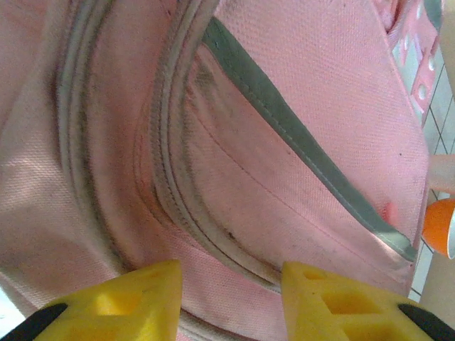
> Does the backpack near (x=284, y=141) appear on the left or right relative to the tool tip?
I'd say right.
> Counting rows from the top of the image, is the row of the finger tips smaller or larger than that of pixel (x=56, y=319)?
The row number is smaller for the finger tips.
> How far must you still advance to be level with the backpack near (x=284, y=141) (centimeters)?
4.8 cm in the pointing direction.
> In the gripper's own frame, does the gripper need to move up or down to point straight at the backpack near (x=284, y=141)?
It's up in the gripper's frame.
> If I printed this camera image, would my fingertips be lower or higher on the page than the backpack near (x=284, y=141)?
The fingertips are lower in the camera image.
